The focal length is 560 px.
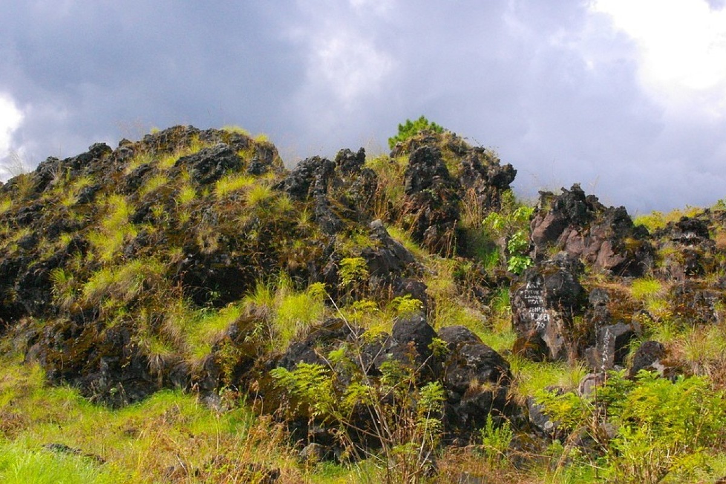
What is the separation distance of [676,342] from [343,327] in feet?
14.5

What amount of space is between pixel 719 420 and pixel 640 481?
0.94m

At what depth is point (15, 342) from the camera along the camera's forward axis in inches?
430

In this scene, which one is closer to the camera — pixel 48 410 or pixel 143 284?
pixel 48 410

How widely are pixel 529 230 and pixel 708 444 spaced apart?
28.3 ft

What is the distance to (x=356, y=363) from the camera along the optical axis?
692 centimetres

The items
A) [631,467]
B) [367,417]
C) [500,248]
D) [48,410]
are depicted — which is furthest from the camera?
[500,248]

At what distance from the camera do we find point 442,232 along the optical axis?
12664 millimetres

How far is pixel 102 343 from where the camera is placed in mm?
9523

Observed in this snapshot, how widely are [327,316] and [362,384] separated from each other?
275cm

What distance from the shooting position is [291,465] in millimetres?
6188

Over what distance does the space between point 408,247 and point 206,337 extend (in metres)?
4.78

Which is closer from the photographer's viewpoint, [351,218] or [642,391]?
[642,391]

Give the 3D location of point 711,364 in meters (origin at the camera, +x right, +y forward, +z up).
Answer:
(4.21, 6.75, -1.48)

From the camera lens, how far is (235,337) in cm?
866

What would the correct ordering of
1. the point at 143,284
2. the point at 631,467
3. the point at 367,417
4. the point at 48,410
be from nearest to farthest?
the point at 631,467 → the point at 367,417 → the point at 48,410 → the point at 143,284

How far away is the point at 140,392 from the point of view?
29.5 feet

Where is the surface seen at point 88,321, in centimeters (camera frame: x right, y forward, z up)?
(-501, 1018, -145)

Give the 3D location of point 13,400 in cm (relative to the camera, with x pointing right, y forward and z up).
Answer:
(-552, 881, -249)

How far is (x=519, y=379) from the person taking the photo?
7.42m

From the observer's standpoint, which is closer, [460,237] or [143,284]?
[143,284]

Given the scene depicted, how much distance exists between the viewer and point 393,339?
702 cm

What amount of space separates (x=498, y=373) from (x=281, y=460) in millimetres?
2786
